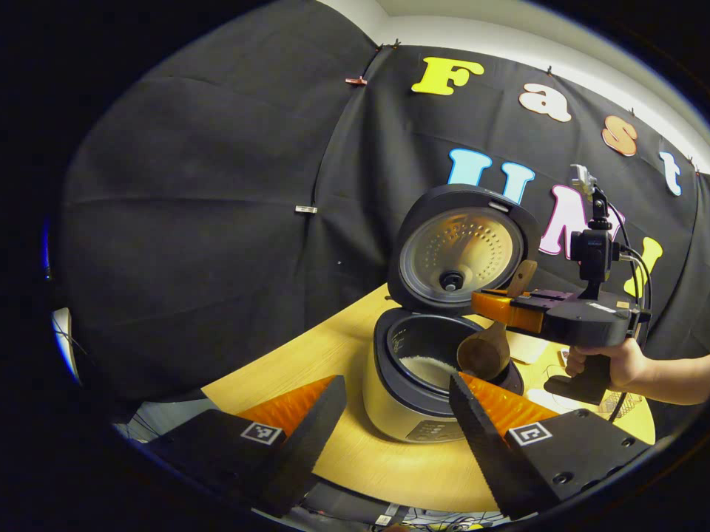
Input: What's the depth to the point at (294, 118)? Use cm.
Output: About 68.2 centimetres from the camera.
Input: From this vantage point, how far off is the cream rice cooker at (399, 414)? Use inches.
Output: Depth: 8.9 inches.
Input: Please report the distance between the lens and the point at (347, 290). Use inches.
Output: It's 40.8 inches away.
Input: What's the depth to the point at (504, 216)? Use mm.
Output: 281 millimetres or so.
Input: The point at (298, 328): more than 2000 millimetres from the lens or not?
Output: no
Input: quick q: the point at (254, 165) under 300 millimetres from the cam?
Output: no
